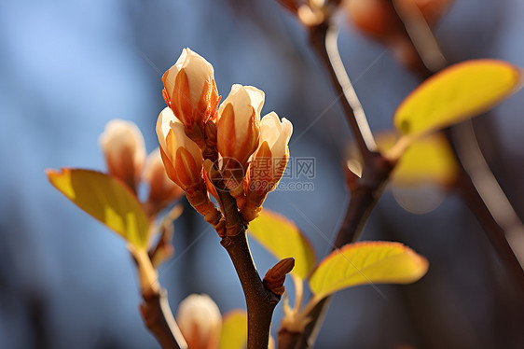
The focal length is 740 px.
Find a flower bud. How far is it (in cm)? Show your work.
Position in the image: (185, 165)
Opposite edges: (161, 112), (217, 230)
Apparent size = sqrt((217 - 161)^2 + (230 - 112)^2) = 131 px
True size ≈ 2.5 cm
Depth = focal length * true size / apparent size = 740 * 2.5 / 131 = 14.1 cm
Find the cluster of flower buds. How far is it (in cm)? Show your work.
Position in the image: (218, 140)
Opposite edges: (175, 63), (259, 209)
Apparent size = sqrt((259 - 175)^2 + (209 - 63)^2) = 168 px
True size ≈ 3.2 cm
Depth = focal length * true size / apparent size = 740 * 3.2 / 168 = 14.1 cm
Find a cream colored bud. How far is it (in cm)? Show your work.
Position in the image: (267, 162)
Opposite edges: (248, 221), (282, 118)
Apparent size = sqrt((282 - 248)^2 + (221 - 118)^2) = 108 px
True size ≈ 2.1 cm
Depth = focal length * true size / apparent size = 740 * 2.1 / 108 = 14.4 cm
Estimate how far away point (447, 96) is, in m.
0.198
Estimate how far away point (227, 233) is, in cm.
13.4
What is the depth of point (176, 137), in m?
0.142
